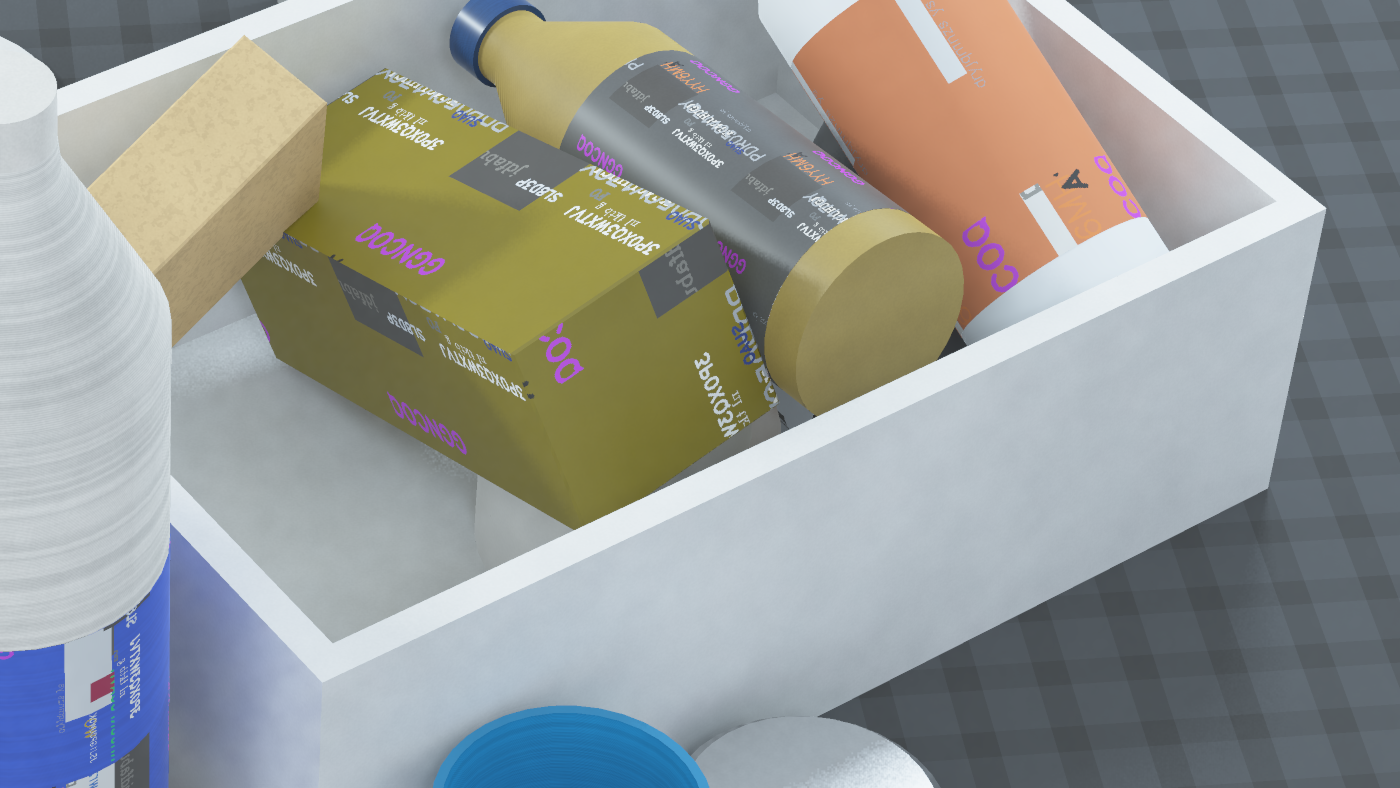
depth at the spot at pixel <633, 692> - 1.46m.
depth reading for the box located at <218, 179> - 1.47m.
the spot at pixel <299, 774> depth value - 1.40m.
the spot at pixel <943, 223> depth value - 1.54m.
the bottle located at <744, 170> observed depth - 1.50m.
the spot at pixel <833, 302> distance to camera - 1.47m.
the spot at pixel <781, 77>/the spot at pixel <696, 730> farther from lens - The spot at pixel <781, 77>.
depth of the spot at pixel <517, 34> - 1.59m.
